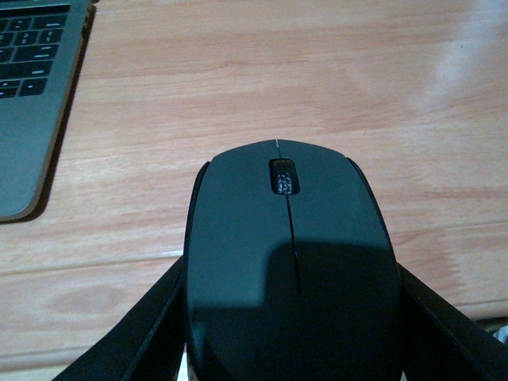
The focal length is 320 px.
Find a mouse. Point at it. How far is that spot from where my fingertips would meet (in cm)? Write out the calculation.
Where the fingertips would meet: pixel (279, 265), depth ≈ 10.0 cm
Mouse: pixel (290, 282), depth ≈ 7.5 cm
Forward = object depth − fingertip depth = 7.5 − 10.0 = -2.5 cm
Right of the fingertips ≈ 0.1 cm
Down from the fingertips ≈ -0.2 cm
Total distance = √(forward² + right² + down²) = √((-2.5)² + 0.1² + (-0.2)²) = 2.5 cm
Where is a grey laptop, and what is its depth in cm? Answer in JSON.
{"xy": [43, 32], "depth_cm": 22.7}
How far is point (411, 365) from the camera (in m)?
0.079
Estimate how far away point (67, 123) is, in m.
0.202
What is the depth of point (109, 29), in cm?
24.5
